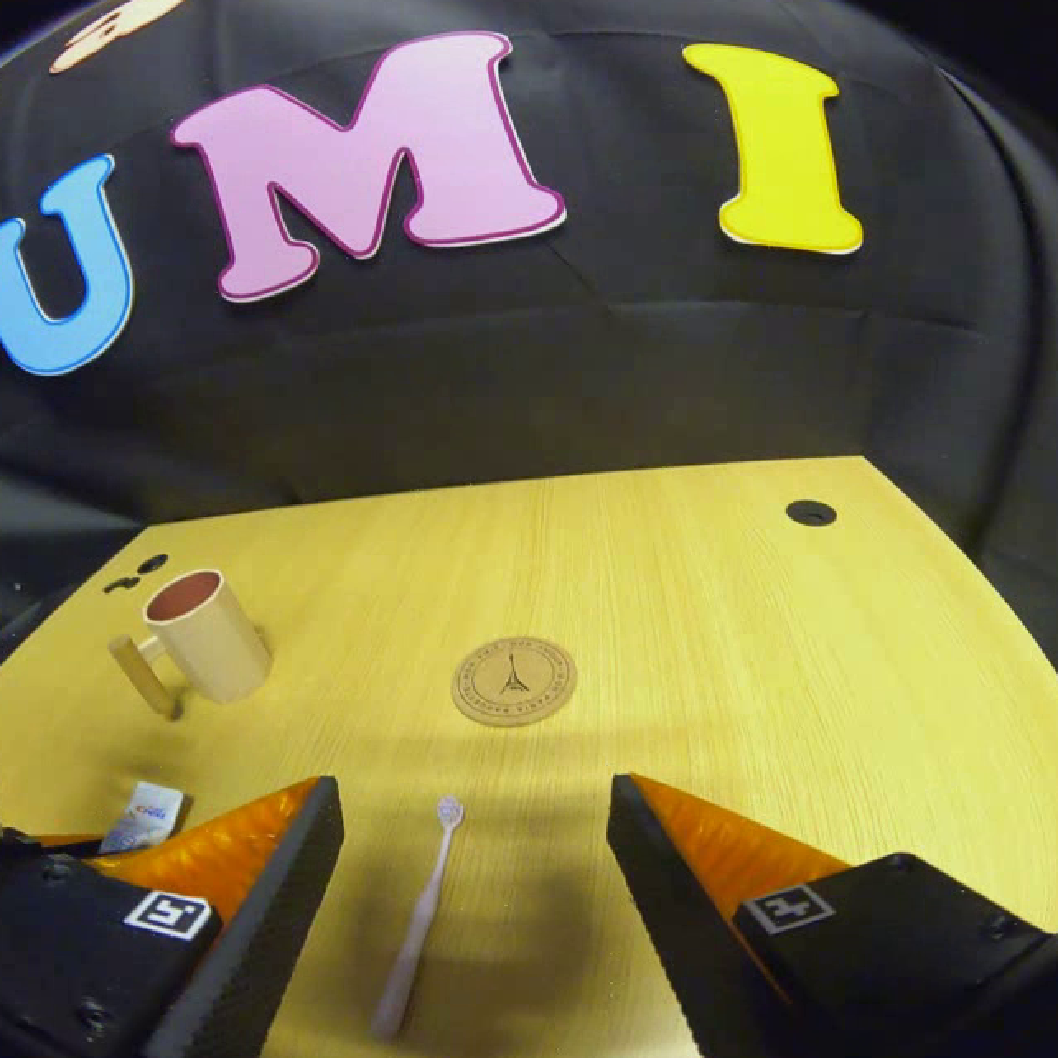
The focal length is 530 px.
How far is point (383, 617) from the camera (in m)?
0.45
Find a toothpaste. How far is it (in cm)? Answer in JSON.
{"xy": [144, 809], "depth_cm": 28.8}
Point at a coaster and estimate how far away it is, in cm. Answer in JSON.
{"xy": [514, 679], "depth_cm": 35.1}
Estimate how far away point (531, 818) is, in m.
0.25
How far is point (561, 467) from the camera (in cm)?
59.3
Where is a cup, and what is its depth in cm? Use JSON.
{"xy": [206, 636], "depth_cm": 35.7}
